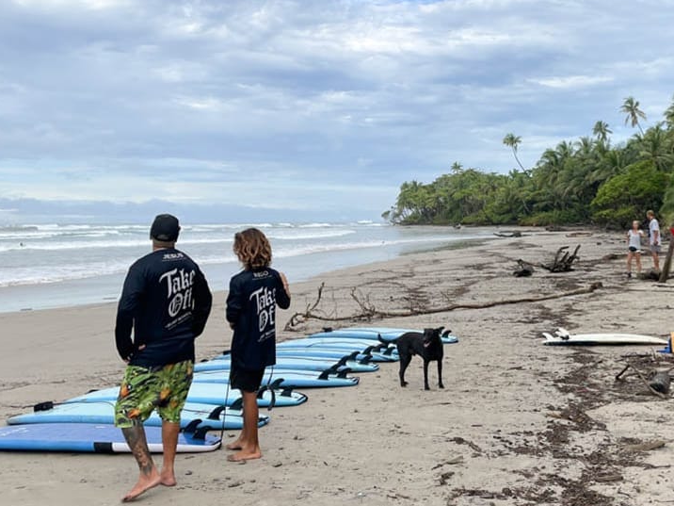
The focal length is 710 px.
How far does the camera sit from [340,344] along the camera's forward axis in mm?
9609

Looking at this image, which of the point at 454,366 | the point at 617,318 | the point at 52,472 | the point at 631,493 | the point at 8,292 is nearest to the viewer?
the point at 631,493

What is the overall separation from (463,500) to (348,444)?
1405mm

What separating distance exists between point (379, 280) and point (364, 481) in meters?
16.3

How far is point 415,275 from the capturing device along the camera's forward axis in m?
22.3

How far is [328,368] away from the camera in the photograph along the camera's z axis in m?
7.95

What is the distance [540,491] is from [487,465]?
0.57 metres

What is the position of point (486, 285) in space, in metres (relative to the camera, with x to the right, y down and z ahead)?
(3.92, 0.84, 18.38)

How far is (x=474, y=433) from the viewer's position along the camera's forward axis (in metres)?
5.52

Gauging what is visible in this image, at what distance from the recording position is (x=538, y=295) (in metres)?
15.4

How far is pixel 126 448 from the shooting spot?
5.28 m

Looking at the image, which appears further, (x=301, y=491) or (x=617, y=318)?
(x=617, y=318)

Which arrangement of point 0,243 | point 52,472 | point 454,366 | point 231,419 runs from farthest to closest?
point 0,243, point 454,366, point 231,419, point 52,472

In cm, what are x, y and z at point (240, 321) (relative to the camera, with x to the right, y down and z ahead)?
(-66, 48, 500)

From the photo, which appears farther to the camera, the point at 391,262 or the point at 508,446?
the point at 391,262

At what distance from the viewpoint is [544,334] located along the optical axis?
9.89 metres

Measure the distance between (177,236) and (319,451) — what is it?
1.91 meters

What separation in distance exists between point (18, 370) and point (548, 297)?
9444 mm

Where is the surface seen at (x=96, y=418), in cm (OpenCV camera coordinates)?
(-194, 134, 592)

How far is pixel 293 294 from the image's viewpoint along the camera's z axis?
694 inches

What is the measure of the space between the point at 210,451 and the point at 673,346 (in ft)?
18.2

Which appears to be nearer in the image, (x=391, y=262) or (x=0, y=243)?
(x=391, y=262)

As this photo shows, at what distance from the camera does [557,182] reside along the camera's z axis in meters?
74.6
